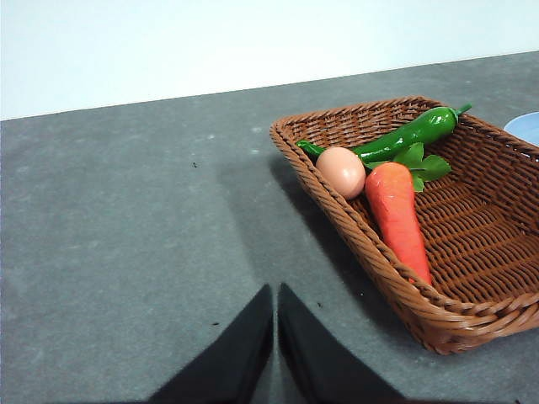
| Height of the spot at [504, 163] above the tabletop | 4.6 cm. |
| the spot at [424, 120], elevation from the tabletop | 6.1 cm. |
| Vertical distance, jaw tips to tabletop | 12.1 cm. |
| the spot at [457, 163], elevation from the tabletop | 2.5 cm. |
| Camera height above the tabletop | 21.3 cm. |
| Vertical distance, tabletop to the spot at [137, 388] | 0.0 cm. |
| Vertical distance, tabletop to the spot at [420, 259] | 3.6 cm. |
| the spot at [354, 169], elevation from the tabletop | 4.6 cm. |
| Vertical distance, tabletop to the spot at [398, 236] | 4.0 cm. |
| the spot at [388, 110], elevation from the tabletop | 5.4 cm. |
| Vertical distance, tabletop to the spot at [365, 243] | 6.5 cm. |
